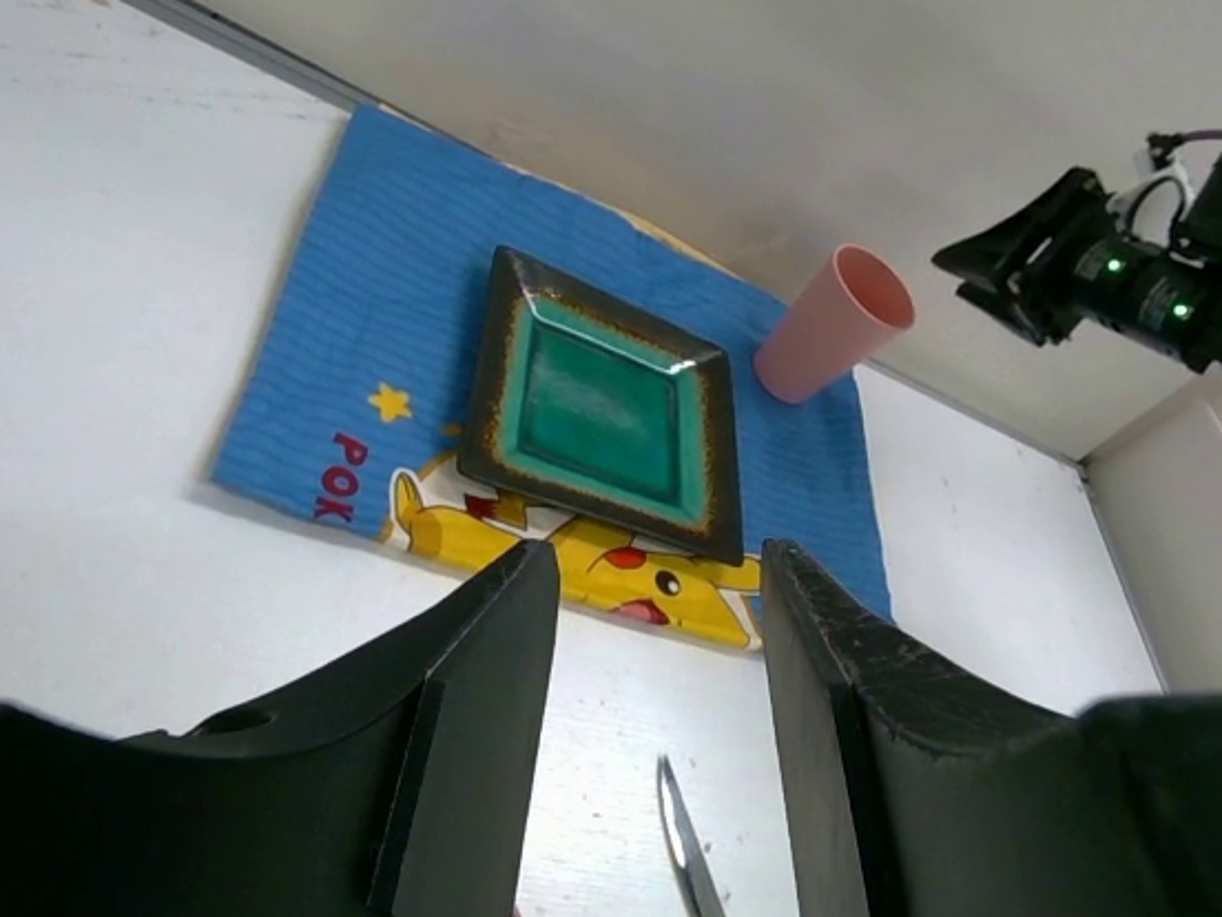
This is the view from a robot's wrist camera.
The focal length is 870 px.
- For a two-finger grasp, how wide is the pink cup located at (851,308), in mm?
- Around 69 mm, I'd say.
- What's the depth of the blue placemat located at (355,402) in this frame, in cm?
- About 50 cm from the camera.
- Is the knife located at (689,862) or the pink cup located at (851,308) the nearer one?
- The nearer one is the knife.
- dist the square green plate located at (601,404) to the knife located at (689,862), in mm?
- Around 301 mm.
